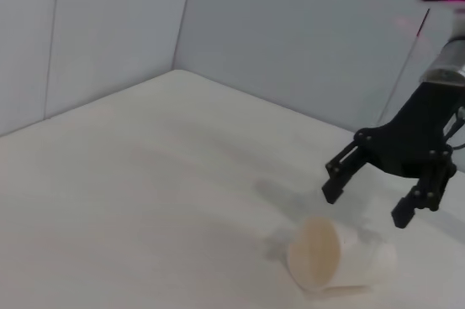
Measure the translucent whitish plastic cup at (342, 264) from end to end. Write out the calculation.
Physical size ≈ 10.1 cm
Opposite edges: (291, 243), (383, 281)
Size in pixels = √((383 - 291)² + (281 - 243)²) = 100 px
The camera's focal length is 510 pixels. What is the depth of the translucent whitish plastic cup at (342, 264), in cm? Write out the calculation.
Distance from the camera = focal length × physical size / size in pixels = 510 × 10.1 / 100 = 51.5 cm
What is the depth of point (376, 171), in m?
0.781
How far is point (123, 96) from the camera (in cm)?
79.2
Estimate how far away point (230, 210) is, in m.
0.581
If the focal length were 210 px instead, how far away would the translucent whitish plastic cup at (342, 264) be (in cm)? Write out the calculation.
Distance from the camera = focal length × physical size / size in pixels = 210 × 10.1 / 100 = 21.2 cm
